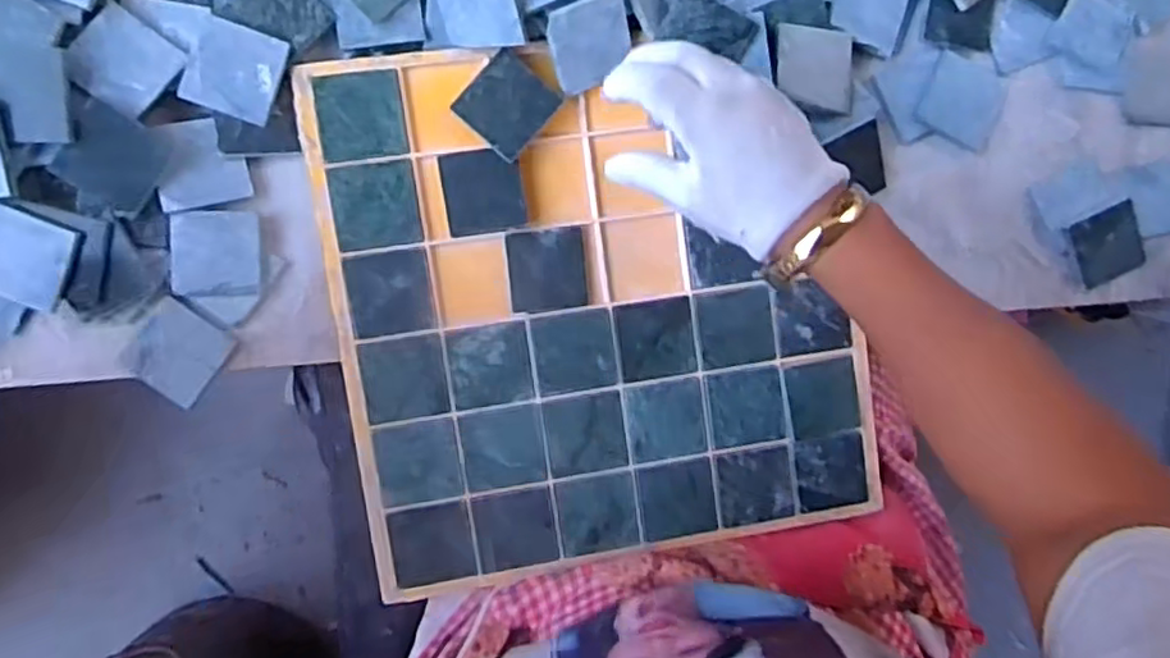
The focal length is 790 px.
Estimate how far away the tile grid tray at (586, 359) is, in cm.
49.0
